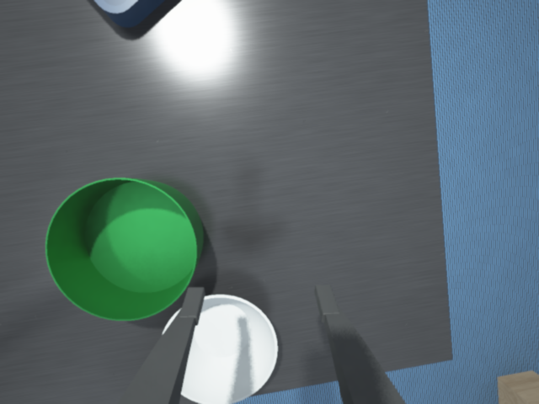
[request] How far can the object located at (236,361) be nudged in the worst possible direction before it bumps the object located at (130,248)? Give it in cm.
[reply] 1.1
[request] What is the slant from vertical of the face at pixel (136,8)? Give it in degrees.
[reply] 1
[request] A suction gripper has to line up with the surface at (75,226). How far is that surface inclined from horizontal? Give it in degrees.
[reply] 86
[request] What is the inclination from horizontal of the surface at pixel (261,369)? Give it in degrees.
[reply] 62
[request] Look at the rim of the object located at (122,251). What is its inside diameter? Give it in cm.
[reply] 11.4
